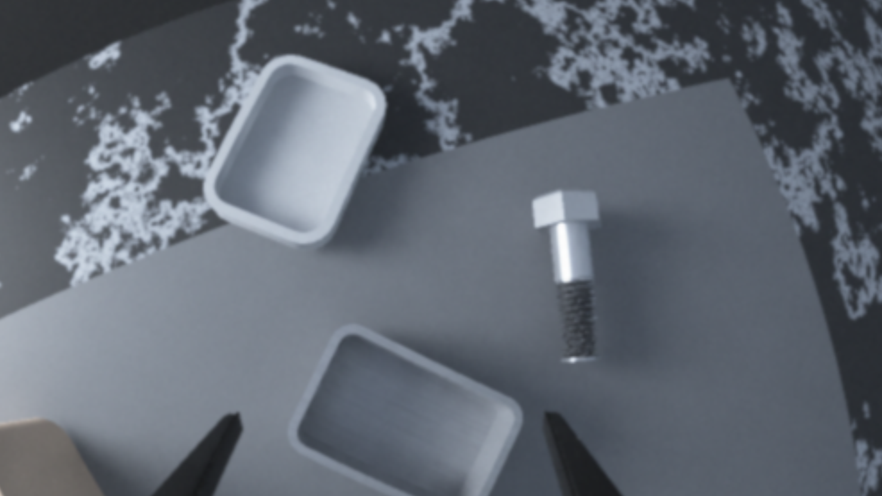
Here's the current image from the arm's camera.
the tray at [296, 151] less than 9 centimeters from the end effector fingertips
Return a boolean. false
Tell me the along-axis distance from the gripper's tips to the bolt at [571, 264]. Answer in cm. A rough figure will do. 13 centimeters
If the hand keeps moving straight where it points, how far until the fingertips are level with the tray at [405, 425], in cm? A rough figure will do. 10 centimeters
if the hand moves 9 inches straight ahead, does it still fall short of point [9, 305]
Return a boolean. false
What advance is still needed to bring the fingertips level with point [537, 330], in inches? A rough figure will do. 5 inches
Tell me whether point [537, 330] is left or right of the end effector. right
